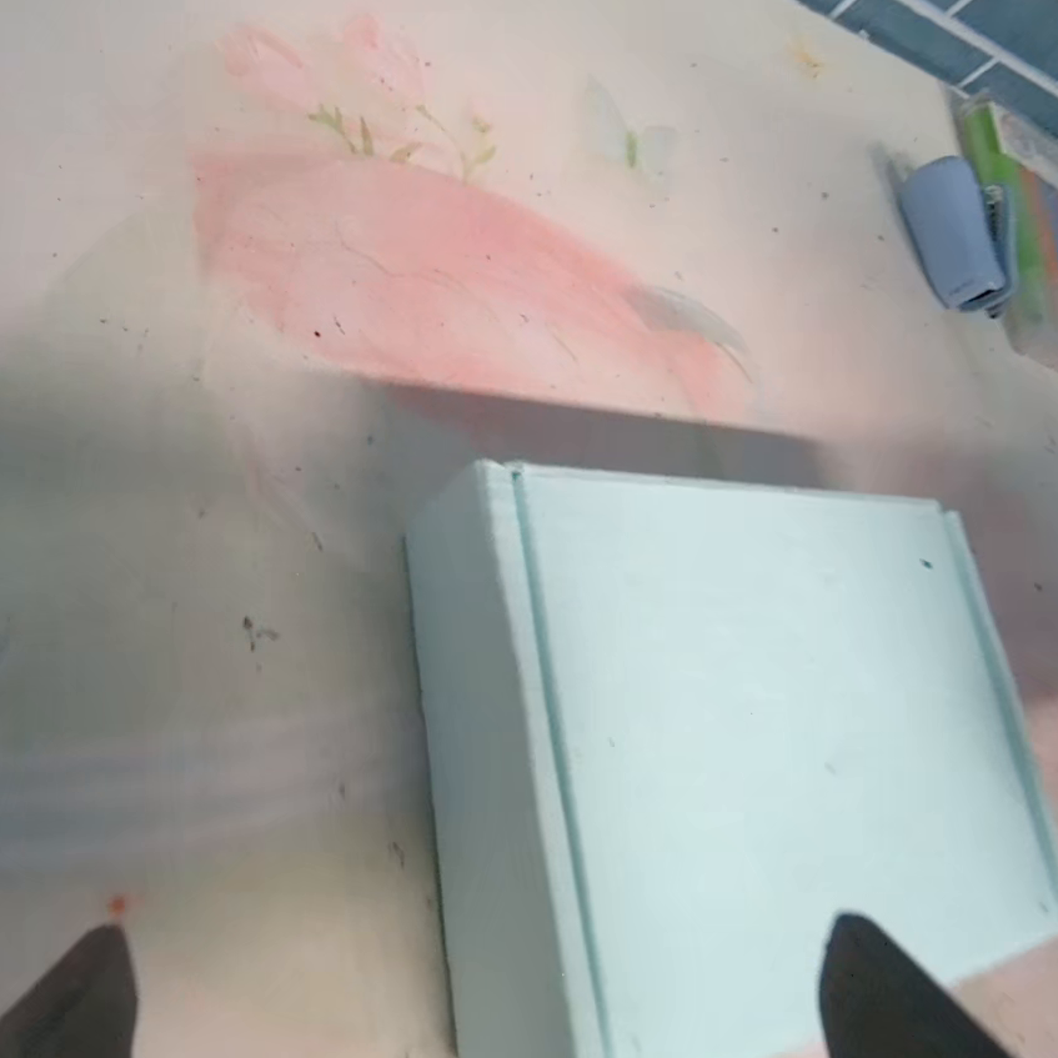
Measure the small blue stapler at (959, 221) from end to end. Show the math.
Real span ≈ 6.7 cm
Edge pixels: (935, 160), (996, 311)
Span in pixels = √((996 - 935)² + (311 - 160)²) = 163 px
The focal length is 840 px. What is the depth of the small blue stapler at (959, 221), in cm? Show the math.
Depth = focal length · real span / span in pixels = 840 · 6.7 / 163 = 34.5 cm
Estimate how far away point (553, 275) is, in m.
0.248
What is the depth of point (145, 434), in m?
0.171
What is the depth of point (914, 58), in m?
0.501
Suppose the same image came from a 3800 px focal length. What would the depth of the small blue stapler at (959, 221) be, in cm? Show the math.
Depth = focal length · real span / span in pixels = 3800 · 6.7 / 163 = 156.2 cm
